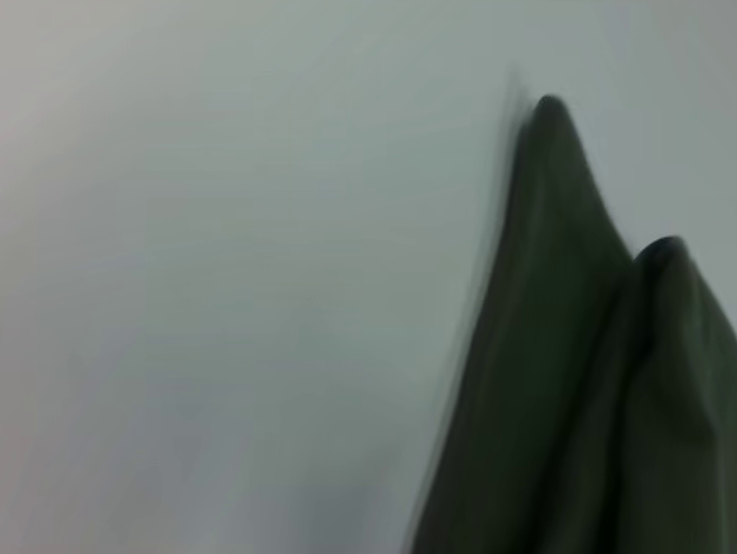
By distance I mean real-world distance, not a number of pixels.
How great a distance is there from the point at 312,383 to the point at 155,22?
73 mm

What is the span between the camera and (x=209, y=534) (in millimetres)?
173

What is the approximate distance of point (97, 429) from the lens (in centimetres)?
15.9

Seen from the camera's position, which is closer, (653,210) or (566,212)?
(566,212)

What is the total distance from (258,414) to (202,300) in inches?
0.93

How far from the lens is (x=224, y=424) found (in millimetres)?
180

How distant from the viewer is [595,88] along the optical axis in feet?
1.120

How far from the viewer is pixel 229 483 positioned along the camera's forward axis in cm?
17.9

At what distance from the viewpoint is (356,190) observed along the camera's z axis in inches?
8.87

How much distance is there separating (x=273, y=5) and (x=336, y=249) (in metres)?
0.052

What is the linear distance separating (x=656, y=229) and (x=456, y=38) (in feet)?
0.411

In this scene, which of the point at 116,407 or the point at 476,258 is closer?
the point at 116,407

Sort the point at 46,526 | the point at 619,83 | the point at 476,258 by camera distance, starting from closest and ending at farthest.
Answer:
the point at 46,526 < the point at 476,258 < the point at 619,83

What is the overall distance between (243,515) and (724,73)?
35.6 centimetres

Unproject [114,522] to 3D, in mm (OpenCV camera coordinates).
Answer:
(-39, 38, 158)

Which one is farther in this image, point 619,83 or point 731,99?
point 731,99

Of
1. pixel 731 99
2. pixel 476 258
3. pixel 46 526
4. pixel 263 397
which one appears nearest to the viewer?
pixel 46 526

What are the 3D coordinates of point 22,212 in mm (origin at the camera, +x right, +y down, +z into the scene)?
(-52, -10, 155)

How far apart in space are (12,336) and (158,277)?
0.101ft

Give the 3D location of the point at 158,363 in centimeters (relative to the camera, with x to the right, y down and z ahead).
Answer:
(-3.5, 1.4, 17.1)

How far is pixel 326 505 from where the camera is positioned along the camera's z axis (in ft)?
0.651

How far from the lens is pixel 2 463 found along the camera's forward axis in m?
0.145

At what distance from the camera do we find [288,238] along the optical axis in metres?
0.204
